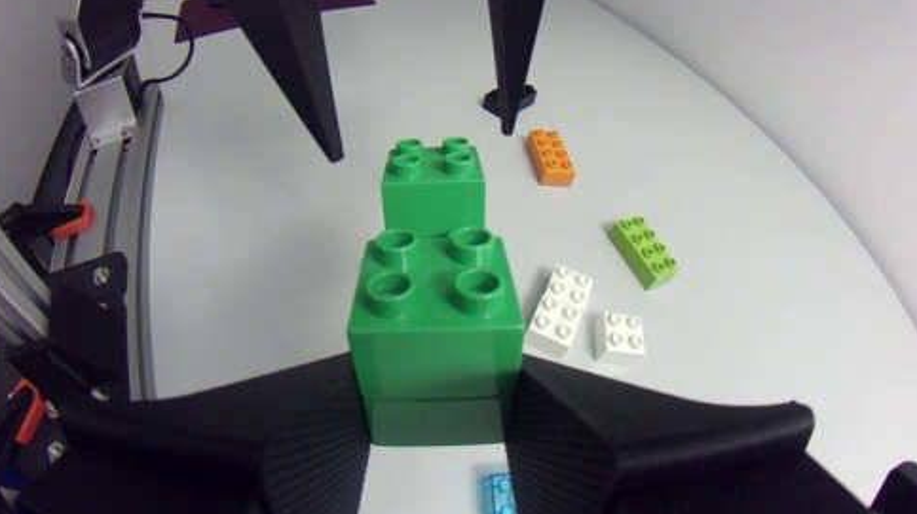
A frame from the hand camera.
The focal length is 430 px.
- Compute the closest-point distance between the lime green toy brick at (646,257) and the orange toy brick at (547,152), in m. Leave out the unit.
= 0.063
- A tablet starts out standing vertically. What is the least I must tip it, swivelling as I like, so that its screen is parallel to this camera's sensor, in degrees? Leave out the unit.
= 51
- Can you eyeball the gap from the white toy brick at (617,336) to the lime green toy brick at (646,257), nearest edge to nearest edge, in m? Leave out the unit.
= 0.048
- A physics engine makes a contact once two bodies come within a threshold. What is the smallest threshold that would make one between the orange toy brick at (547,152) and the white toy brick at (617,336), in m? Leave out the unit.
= 0.147
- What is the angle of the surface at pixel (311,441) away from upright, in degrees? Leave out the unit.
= 8
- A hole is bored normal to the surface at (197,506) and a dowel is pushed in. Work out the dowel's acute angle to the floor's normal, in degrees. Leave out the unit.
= 41
